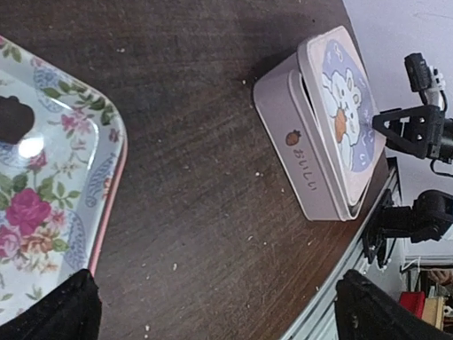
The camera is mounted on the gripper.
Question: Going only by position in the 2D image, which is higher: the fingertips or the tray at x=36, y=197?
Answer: In the 2D image, the tray at x=36, y=197 appears higher than the fingertips.

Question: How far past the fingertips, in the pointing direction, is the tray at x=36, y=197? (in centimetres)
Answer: About 5.1 centimetres, forward only.

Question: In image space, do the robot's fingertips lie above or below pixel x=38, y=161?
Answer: In the camera image, the robot's fingertips are below pixel x=38, y=161.

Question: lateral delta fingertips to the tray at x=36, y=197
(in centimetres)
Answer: Something like 9.9 centimetres left.

